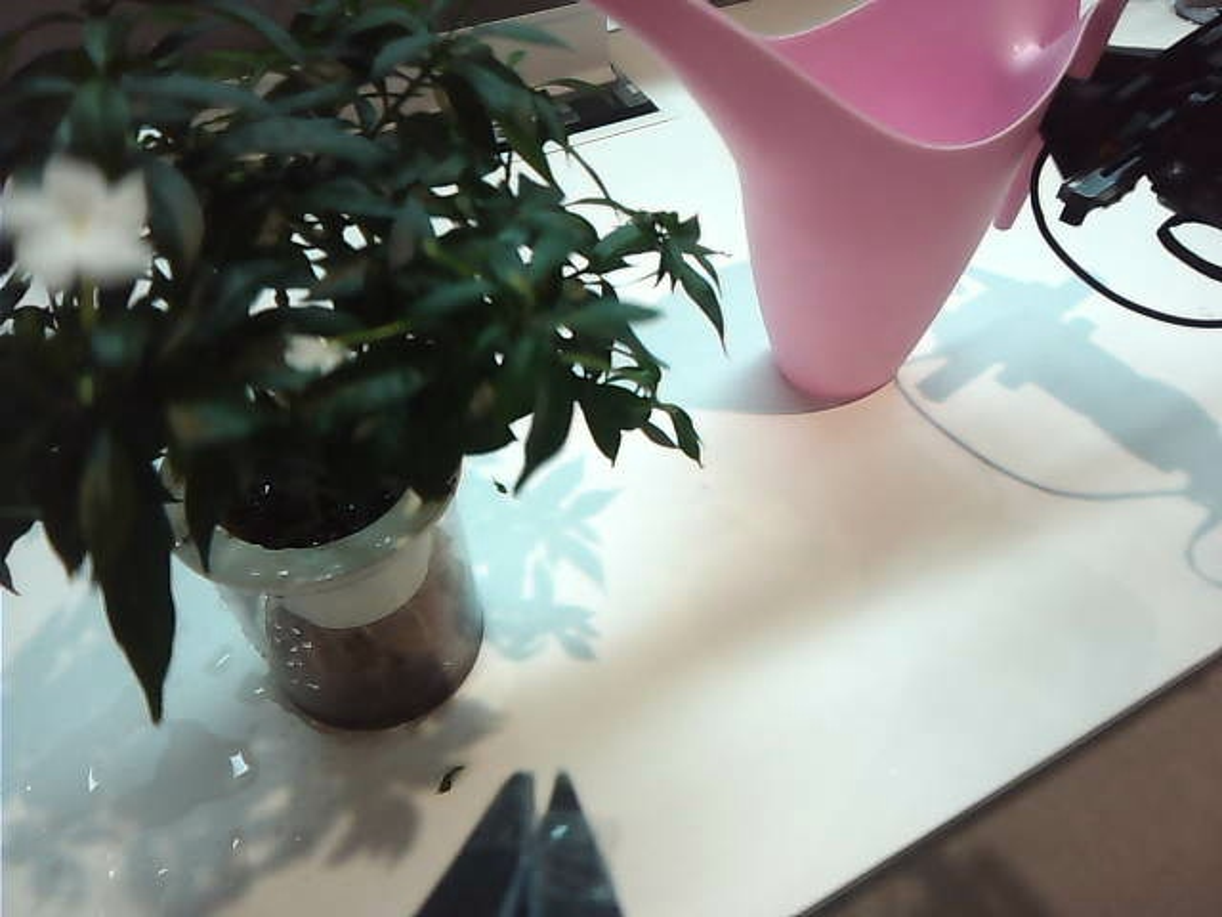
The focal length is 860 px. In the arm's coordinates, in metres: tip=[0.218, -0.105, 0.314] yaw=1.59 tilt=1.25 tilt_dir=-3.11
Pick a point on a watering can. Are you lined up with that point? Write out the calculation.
Watering can: at (881, 128)
Going straight down, the gripper lands: below the image
Error right in the image ≈ 0.111 m
Error up in the image ≈ 0.321 m
Image right, in the arm's axes = (cos(yaw), sin(yaw)) = (cos(1.59), sin(1.59)) = (-0.019, 1.000)
Image up, in the arm's axes = (-sin(yaw), cos(yaw)) = (-1.000, -0.019)
Move = error right × image right + error up × image up = 0.111 × (-0.019, 1.000) + 0.321 × (-1.000, -0.019) = (-0.323, 0.105) m
Goal = tip + move = (0.218, -0.105) + (-0.323, 0.105) = (-0.105, 0.000) m
Distance to move = √((-0.323)² + 0.105²) = 0.340 m
Lined up (within 0.02 m)? 0.340 ≥ 0.02, so no
